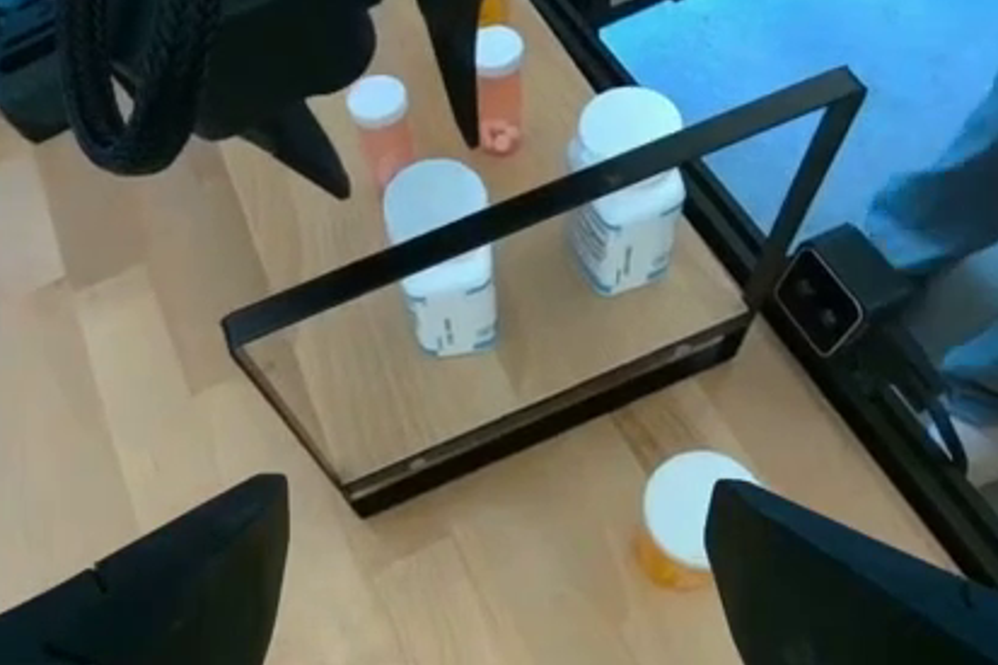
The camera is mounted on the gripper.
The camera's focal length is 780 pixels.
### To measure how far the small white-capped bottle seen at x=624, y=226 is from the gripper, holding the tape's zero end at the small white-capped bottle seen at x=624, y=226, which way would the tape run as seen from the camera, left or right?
Left.

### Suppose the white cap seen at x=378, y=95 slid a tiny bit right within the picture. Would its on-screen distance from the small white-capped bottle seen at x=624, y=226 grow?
No.

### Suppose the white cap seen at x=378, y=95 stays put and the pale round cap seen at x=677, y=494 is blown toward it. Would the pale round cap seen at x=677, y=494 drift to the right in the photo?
No.

